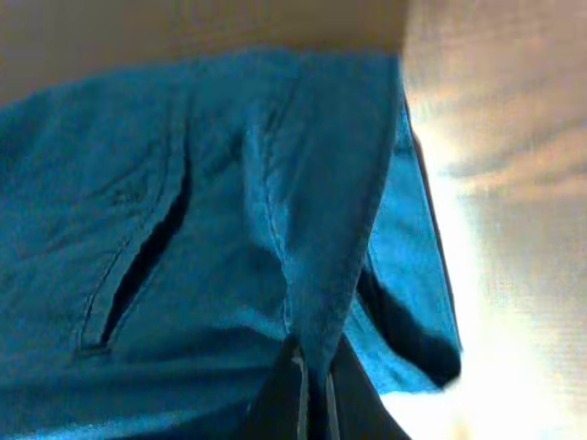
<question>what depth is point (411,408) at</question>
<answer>approximately 303 millimetres</answer>
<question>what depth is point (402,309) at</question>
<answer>approximately 256 millimetres</answer>
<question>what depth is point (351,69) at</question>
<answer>approximately 203 millimetres</answer>
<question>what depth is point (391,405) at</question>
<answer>approximately 307 millimetres</answer>
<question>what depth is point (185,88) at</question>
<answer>approximately 236 millimetres</answer>
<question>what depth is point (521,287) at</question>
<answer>approximately 230 millimetres</answer>
